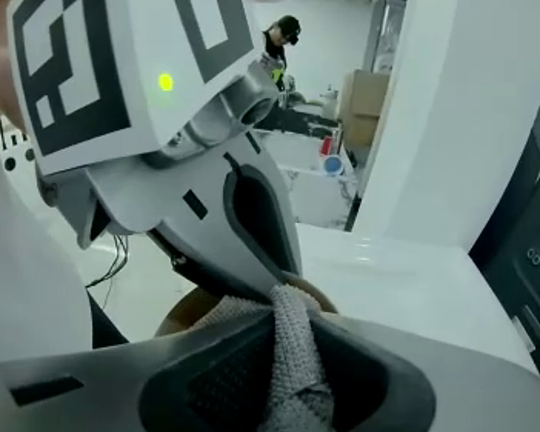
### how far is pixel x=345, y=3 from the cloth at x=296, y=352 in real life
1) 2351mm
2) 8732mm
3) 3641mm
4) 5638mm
3

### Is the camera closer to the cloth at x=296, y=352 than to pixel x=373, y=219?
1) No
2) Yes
2

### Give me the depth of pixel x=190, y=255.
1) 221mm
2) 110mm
2

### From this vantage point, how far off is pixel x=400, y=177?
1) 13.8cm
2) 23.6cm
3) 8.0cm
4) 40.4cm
4

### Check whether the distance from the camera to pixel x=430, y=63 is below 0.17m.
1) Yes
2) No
2

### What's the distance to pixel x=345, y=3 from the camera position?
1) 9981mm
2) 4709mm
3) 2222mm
3

